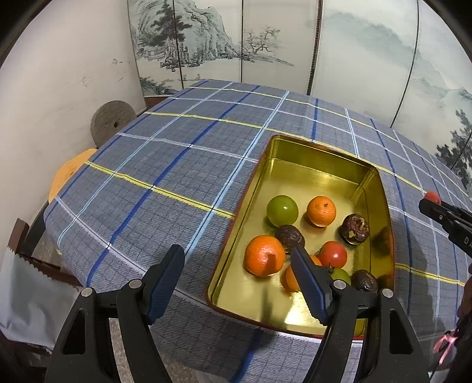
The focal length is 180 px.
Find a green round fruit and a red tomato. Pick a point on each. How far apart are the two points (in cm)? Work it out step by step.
Green round fruit: at (282, 209), depth ≈ 18.8 cm
Red tomato: at (333, 254), depth ≈ 15.9 cm
Difference in the image plane ≈ 6.7 cm
Depth difference = 18.8 - 15.9 = 2.9 cm
Total distance = √(difference in the image plane² + depth difference²) = √(6.7² + 2.9²) = 7.3 cm
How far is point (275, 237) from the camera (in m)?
0.180
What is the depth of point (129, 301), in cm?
5.8
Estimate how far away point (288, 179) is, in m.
0.257
